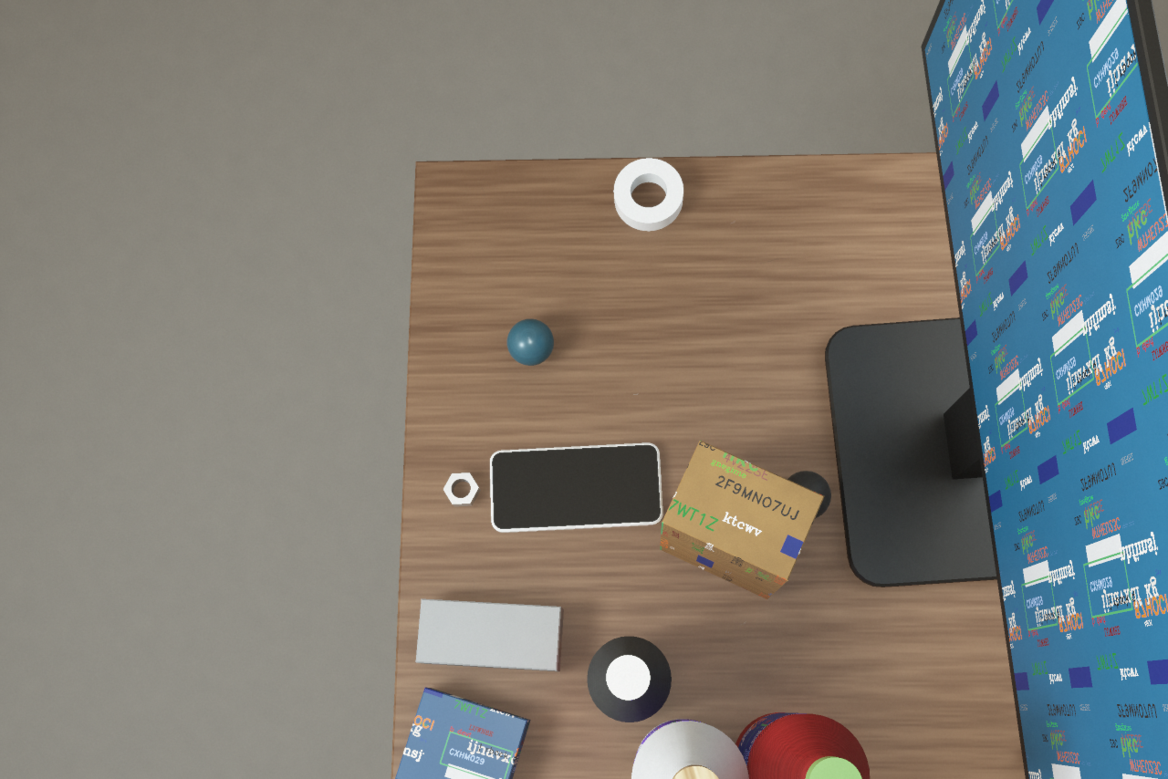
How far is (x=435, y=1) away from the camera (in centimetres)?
211.7

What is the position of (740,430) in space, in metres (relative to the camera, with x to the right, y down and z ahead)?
(0.131, 0.034, 1.057)

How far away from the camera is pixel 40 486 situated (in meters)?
1.95

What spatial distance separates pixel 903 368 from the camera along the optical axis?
41.45 inches

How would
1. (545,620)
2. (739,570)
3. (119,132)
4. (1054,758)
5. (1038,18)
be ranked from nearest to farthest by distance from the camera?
(1038,18), (1054,758), (739,570), (545,620), (119,132)

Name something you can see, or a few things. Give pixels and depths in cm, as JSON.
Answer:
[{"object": "phone", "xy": [576, 487], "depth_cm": 104.4}, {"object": "bottle", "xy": [629, 679], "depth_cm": 86.1}]

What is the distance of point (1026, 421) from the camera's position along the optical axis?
31.27 inches

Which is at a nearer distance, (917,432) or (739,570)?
(739,570)

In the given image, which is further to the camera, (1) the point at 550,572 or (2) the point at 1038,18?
(1) the point at 550,572

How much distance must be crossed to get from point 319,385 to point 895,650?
118.1 cm

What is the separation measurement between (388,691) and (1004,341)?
125.4cm

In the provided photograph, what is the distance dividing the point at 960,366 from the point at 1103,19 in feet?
1.51

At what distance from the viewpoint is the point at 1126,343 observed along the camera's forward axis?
2.057 feet

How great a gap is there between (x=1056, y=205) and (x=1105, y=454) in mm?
146

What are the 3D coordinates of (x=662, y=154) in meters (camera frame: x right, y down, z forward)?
(0.127, -0.378, 2.028)

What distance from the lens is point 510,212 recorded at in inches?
43.92

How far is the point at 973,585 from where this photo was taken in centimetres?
101.7

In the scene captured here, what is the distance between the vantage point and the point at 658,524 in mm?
1041
